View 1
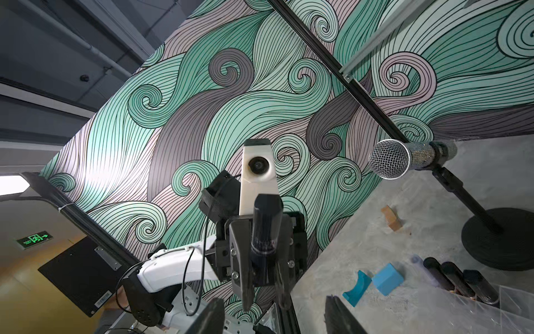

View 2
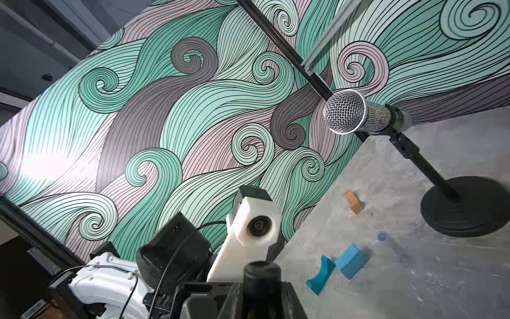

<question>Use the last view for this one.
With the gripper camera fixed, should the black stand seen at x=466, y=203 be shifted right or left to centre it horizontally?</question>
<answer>Left.</answer>
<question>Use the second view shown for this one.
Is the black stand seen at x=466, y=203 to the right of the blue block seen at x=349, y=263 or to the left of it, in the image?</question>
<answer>Right.</answer>
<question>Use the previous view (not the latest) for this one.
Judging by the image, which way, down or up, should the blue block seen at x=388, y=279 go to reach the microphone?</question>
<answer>Up.</answer>
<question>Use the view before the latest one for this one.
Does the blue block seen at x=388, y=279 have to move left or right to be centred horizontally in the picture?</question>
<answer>Left.</answer>
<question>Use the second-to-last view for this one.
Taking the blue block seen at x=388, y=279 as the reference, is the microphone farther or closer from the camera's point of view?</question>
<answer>Closer.</answer>
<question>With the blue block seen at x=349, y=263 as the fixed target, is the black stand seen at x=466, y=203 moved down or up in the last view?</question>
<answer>Down.</answer>
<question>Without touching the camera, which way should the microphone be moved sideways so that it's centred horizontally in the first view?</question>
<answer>Left.</answer>
